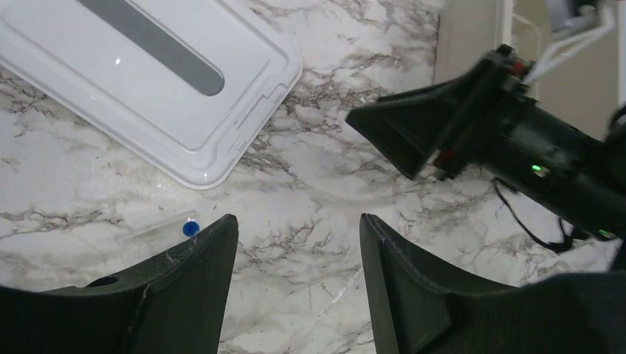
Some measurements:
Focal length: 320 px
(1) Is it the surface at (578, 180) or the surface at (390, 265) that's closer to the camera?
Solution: The surface at (390, 265) is closer.
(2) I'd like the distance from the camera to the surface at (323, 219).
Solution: Estimated at 40.3 cm.
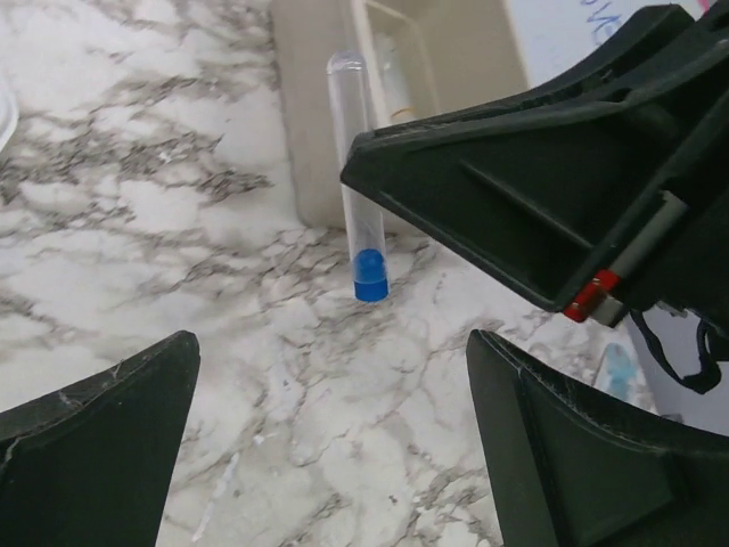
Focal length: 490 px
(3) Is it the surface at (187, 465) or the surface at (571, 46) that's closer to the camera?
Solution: The surface at (187, 465) is closer.
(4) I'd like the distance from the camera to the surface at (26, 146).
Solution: Estimated at 31.6 cm.
